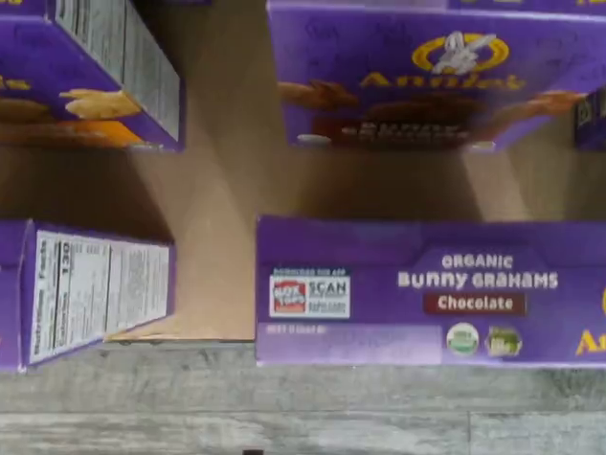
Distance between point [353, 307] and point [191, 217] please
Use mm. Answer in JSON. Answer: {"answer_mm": 224}
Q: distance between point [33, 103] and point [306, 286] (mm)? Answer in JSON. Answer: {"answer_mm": 174}
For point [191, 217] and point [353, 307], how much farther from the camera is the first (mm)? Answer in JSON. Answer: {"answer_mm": 204}
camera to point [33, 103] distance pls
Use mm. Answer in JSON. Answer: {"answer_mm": 271}
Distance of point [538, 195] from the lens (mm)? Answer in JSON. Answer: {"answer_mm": 379}
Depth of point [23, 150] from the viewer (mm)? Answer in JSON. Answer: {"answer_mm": 379}
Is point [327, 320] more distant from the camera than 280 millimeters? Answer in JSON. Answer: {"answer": false}
